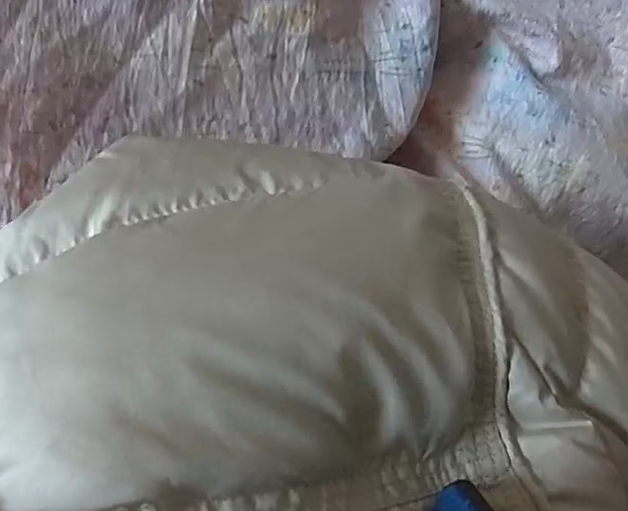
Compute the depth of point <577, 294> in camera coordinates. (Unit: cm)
Roughly 14 cm.
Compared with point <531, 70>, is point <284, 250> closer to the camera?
Yes.
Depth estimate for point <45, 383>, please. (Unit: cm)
Roughly 10 cm.
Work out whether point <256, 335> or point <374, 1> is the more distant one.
Point <374, 1>.
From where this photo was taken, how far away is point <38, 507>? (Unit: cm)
Roughly 9 cm.
